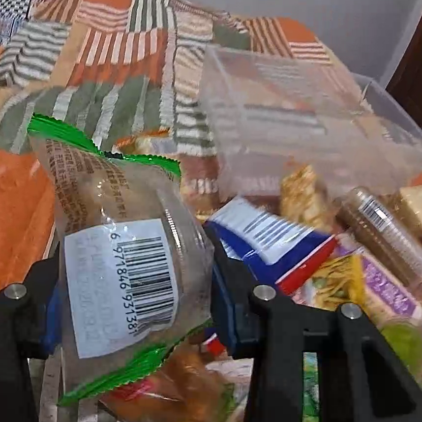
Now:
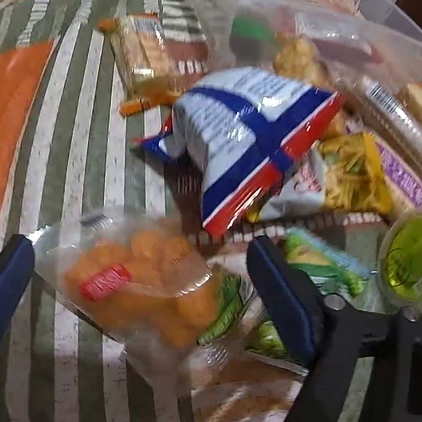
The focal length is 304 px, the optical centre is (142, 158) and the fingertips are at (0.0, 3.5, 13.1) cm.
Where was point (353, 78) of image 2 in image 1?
[349, 194]
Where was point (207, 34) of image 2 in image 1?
[218, 147]
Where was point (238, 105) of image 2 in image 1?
[244, 250]
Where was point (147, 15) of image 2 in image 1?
[163, 134]
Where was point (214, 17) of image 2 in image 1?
[225, 127]
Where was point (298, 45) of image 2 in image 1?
[304, 173]
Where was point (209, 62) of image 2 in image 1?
[219, 180]
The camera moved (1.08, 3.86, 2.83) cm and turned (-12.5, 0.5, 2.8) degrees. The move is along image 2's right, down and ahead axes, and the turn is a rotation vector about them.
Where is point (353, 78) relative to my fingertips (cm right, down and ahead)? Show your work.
Same point in image 1: (349, 194)
Lens distortion: too large to triangulate
Estimated depth ~ 22.7 cm
Right of the camera ~ 19.7 cm
Down from the camera ~ -7.4 cm
Offset = (right, down, depth) - fingertips = (19.7, -7.4, 22.7) - (0.0, 3.5, 13.1) = (19.7, -10.9, 9.6) cm
Between the fingers? no
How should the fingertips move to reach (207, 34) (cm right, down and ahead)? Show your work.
Same point in image 1: (218, 147)
Lens distortion: too large to triangulate
Estimated depth ~ 23.9 cm
Right of the camera ~ 5.5 cm
Down from the camera ~ -10.6 cm
Offset = (right, down, depth) - fingertips = (5.5, -10.6, 23.9) - (0.0, 3.5, 13.1) = (5.5, -14.1, 10.8) cm
Between the fingers? no
